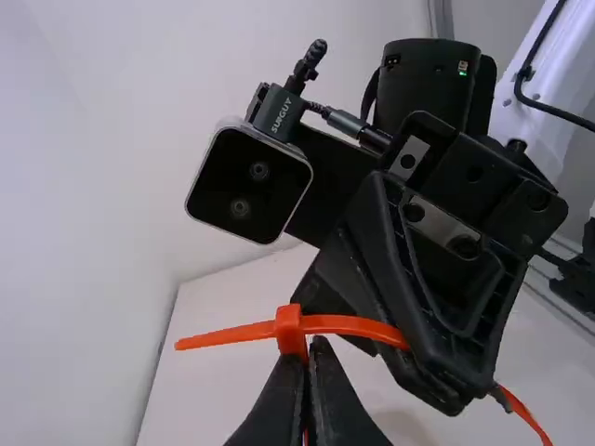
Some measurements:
camera range to the spot at pixel [120, 307]: 67.6 centimeters.
depth of the spot at pixel [212, 348]: 70.3 centimeters.
straight-line distance the spot at pixel [314, 213] to the spot at pixel [568, 374]: 48.5 centimeters.
